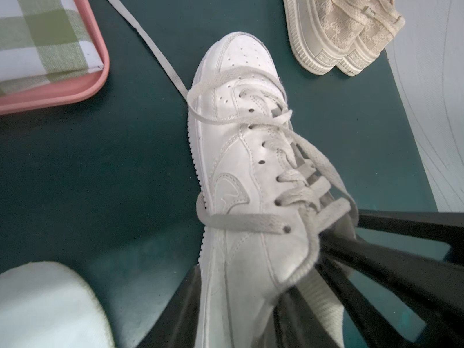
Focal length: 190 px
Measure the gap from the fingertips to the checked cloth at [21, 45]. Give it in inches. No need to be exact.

About 7 in.

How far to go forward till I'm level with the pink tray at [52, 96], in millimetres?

About 71 mm.

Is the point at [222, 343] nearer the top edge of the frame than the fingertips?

No.

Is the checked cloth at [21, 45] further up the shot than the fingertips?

Yes.

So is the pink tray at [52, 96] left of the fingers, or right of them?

Left.

